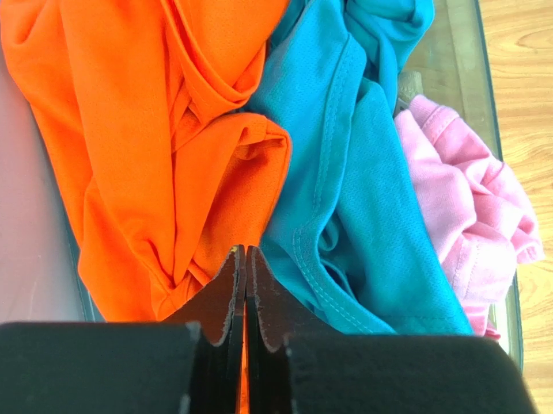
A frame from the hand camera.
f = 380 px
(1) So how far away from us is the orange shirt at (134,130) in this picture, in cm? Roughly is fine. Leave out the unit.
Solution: 17
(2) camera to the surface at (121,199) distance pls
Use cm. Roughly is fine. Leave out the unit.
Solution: 18
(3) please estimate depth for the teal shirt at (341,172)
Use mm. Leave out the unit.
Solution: 179
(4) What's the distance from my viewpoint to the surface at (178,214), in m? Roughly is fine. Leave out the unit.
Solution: 0.19
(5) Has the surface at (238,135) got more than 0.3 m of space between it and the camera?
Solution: No
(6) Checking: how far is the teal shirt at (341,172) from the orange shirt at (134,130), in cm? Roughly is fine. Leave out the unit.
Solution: 10
